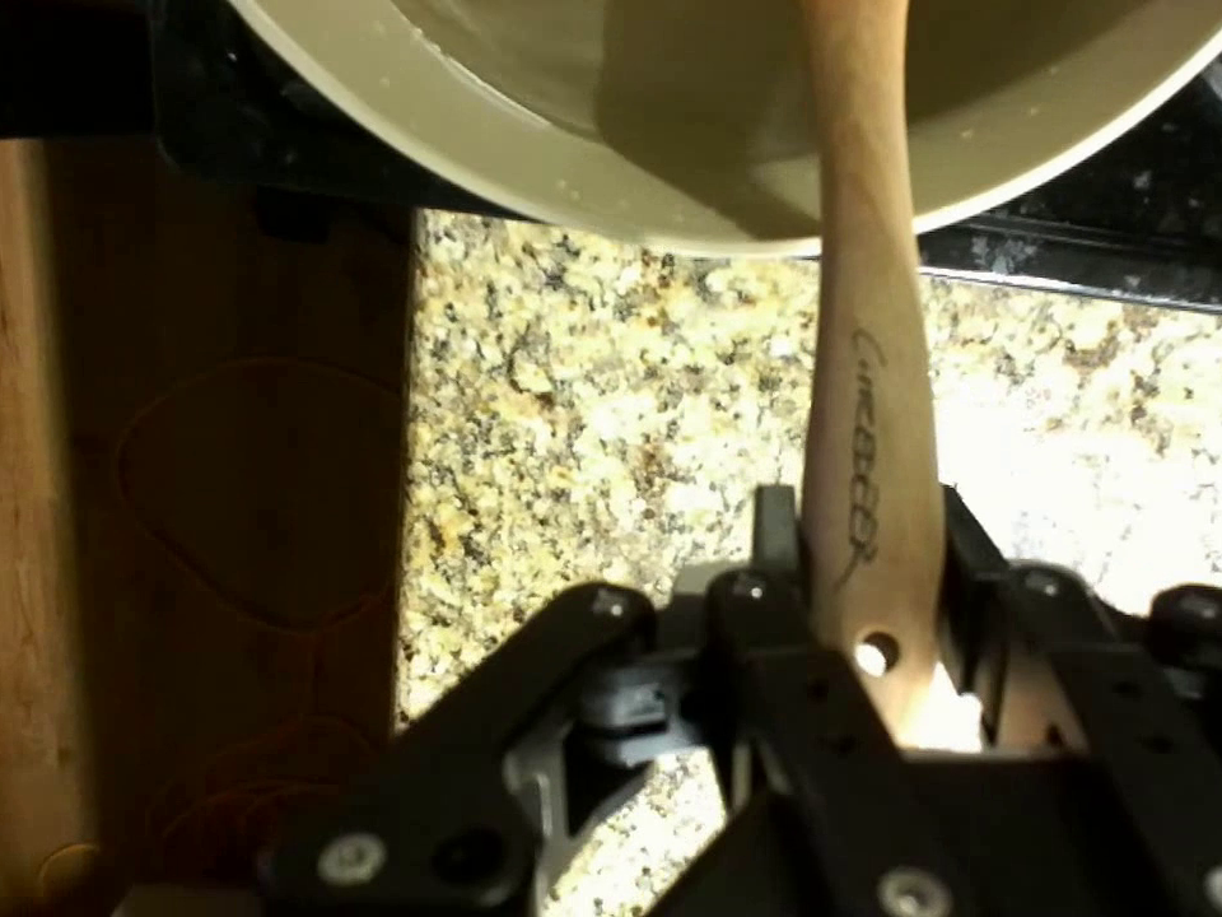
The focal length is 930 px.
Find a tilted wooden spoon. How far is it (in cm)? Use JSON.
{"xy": [876, 383], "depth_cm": 15.4}
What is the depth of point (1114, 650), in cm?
10.6
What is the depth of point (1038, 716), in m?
0.114
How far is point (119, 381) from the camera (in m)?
1.226
